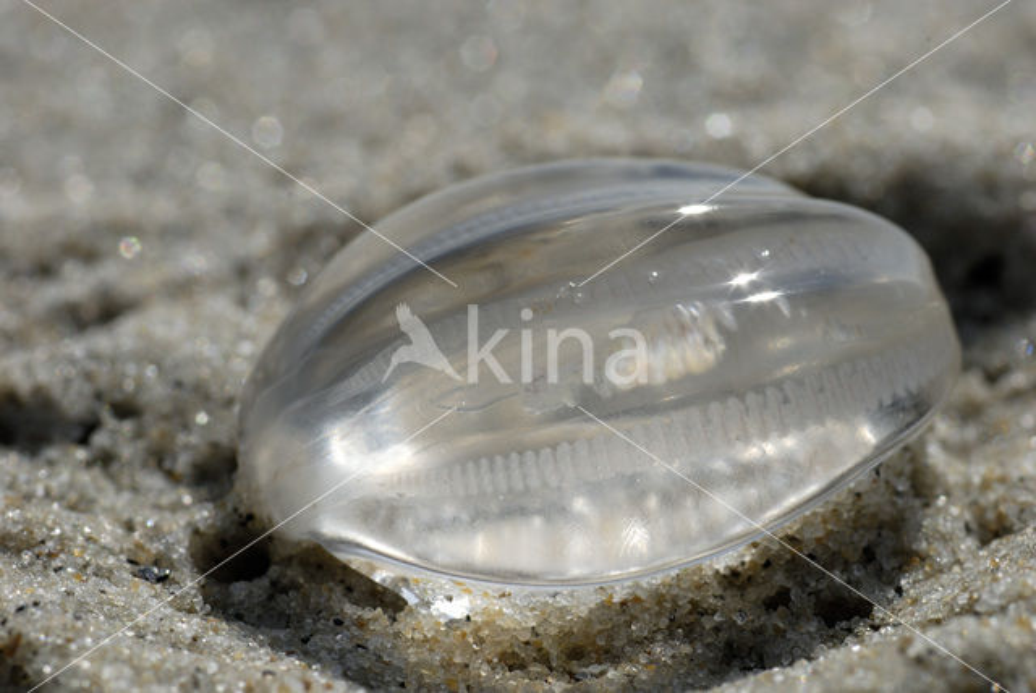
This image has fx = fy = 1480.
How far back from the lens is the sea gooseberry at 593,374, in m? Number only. 0.039
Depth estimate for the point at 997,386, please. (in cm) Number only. 4.9
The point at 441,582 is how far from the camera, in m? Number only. 0.040
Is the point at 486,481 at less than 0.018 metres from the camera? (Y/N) N
